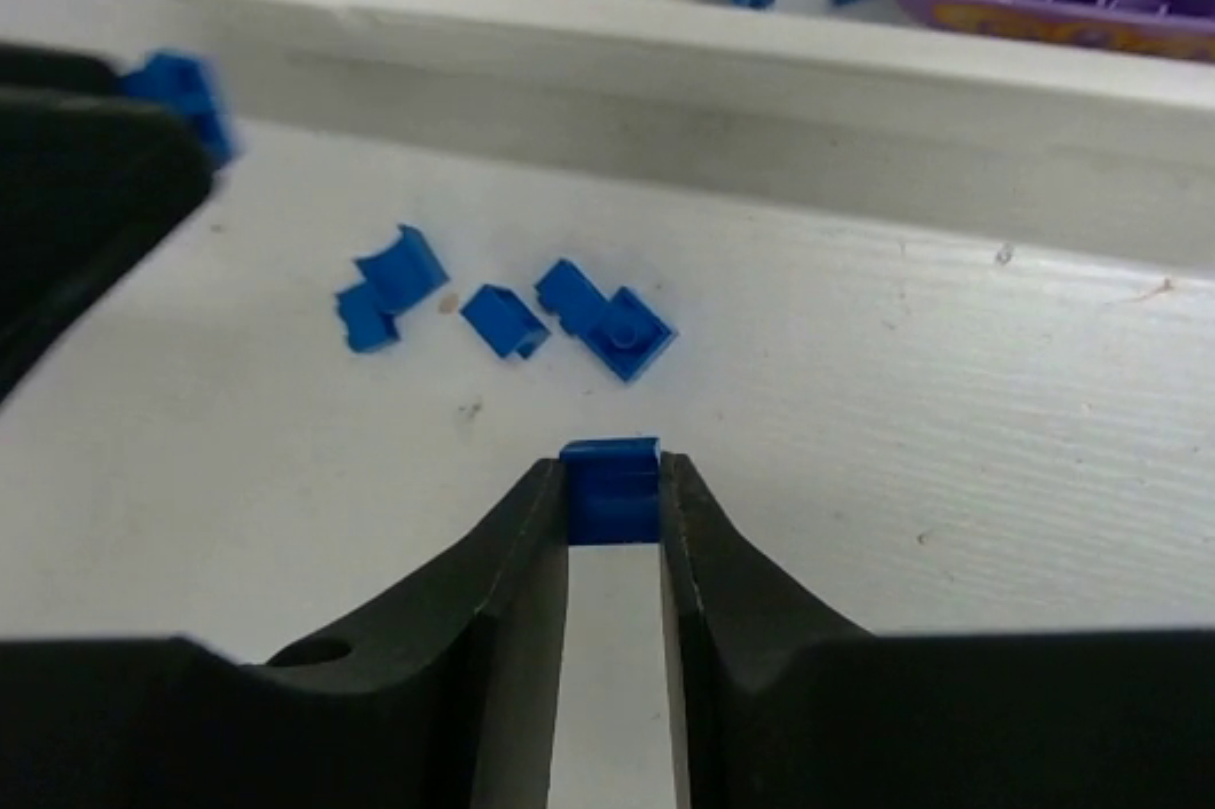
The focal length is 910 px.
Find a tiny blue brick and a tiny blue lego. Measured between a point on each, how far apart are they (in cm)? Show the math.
Tiny blue brick: at (404, 273), depth ≈ 22.1 cm
Tiny blue lego: at (496, 312), depth ≈ 20.6 cm
Offset across the image ≈ 2.7 cm
Depth offset = 22.1 − 20.6 = 1.5 cm
Total distance = √(offset across the image² + depth offset²) = √(2.7² + 1.5²) = 3.1 cm
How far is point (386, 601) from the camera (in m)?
0.088
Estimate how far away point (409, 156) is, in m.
0.227
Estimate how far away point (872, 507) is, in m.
0.200
